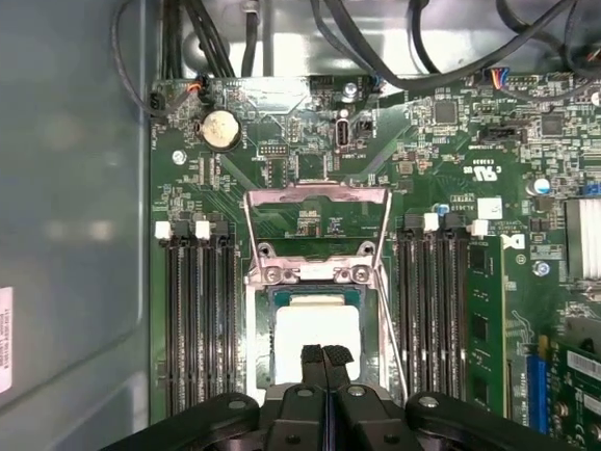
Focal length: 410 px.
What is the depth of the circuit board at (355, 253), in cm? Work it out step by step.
Real size: about 22.4 cm
Endpoints: (151, 253), (566, 253)
Size in pixels = 566 - 151 = 415 px
Distance = focal length * real size / size in pixels = 410 * 22.4 / 415 = 22.1 cm
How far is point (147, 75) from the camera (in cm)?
22.6
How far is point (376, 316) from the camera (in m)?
0.22
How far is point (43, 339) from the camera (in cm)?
13.8
